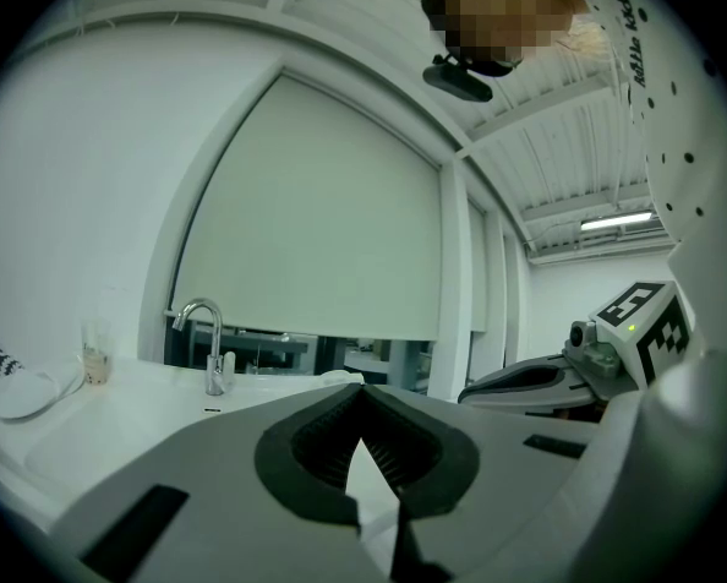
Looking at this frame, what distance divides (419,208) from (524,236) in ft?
8.491

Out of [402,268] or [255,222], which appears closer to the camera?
[255,222]

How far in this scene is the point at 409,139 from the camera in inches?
52.96

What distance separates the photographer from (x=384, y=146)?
3.781 feet

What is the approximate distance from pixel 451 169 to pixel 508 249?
66.24 inches

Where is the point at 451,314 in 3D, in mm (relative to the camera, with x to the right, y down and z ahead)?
(636, 163, 1269)

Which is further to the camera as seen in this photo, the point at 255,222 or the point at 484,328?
the point at 484,328

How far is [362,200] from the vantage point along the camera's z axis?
1.009 meters

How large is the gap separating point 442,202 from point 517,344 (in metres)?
2.089

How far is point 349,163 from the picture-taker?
0.972 meters

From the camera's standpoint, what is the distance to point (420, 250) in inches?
49.53

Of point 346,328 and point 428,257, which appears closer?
point 346,328

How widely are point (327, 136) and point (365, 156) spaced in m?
0.270

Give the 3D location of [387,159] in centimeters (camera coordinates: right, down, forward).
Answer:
(17.4, -93.7, 115.2)

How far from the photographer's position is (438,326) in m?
1.317

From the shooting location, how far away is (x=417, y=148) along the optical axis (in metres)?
1.387

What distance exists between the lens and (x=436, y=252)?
4.486 feet

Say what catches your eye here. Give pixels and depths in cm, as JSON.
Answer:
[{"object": "curved chrome tap", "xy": [214, 379], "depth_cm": 38.2}]
